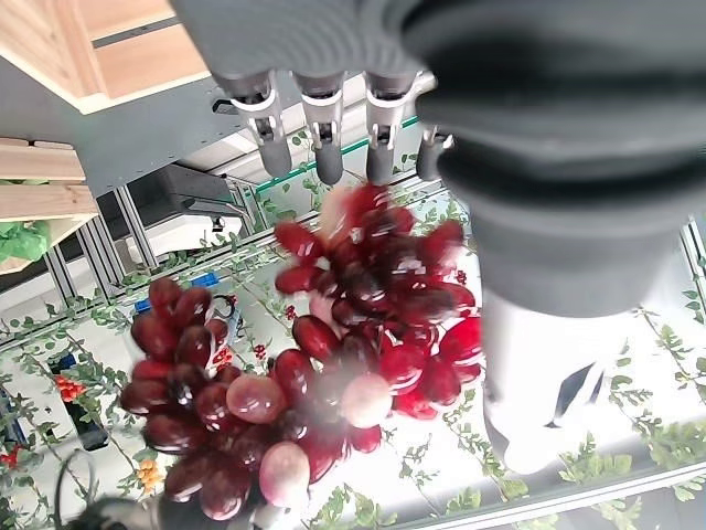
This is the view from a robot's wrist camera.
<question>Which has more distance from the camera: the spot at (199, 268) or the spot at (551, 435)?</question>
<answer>The spot at (199, 268) lies farther out.</answer>
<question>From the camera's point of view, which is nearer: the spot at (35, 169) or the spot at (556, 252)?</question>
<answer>Pretty sure it's the spot at (556, 252).</answer>
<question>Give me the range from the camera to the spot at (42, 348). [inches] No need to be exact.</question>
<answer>That's 48 inches.</answer>
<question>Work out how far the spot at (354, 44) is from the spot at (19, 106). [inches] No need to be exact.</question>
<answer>Somewhere around 25 inches.</answer>
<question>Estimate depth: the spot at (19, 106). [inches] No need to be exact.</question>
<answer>The camera is 18 inches from the spot at (19, 106).</answer>
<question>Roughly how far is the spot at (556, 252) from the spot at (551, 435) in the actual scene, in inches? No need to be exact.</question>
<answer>approx 2 inches</answer>
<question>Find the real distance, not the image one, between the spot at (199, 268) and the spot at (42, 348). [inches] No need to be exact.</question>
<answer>26 inches or so.</answer>
